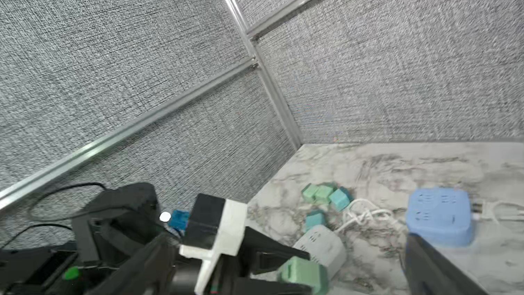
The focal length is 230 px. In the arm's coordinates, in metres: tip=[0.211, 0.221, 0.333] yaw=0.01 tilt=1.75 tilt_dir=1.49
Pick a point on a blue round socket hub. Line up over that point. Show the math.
Blue round socket hub: pixel (437, 216)
Going straight down, the gripper lands: below the image
Error right in the image ~ 0.139 m
Error up in the image ~ 0.281 m
Image right, in the arm's axes = (cos(yaw), sin(yaw)) = (cos(0.01), sin(0.01)) = (1.000, 0.010)
Image up, in the arm's axes = (-sin(yaw), cos(yaw)) = (-0.010, 1.000)
Move = error right * image right + error up * image up = 0.139 * (1.000, 0.010) + 0.281 * (-0.010, 1.000) = (0.136, 0.282) m
New position = tip + move = (0.211, 0.221) + (0.136, 0.282) = (0.347, 0.503) m
Length of the move = sqrt(0.136**2 + 0.282**2) = 0.313 m
Lined up to begin with (within 0.02 m)? 0.313 >= 0.02, so no
